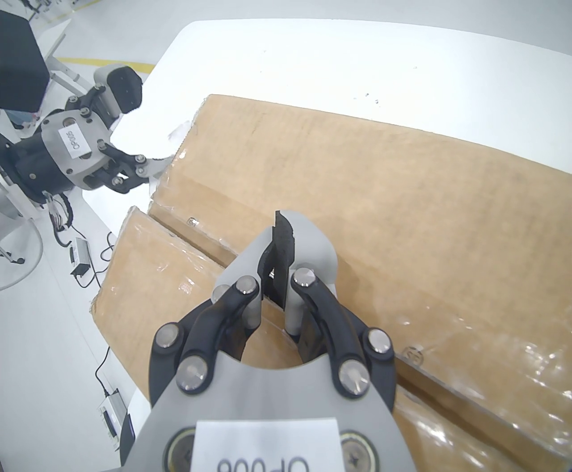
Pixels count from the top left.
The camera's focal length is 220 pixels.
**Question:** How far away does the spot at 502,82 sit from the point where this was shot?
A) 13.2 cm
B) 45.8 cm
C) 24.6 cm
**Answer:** C

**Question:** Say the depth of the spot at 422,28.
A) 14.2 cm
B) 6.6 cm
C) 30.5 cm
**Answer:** C

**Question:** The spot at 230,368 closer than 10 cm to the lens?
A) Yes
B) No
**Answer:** A

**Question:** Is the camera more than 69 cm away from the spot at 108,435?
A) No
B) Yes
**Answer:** B

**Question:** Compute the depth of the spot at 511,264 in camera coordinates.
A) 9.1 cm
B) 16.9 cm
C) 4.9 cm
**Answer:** A

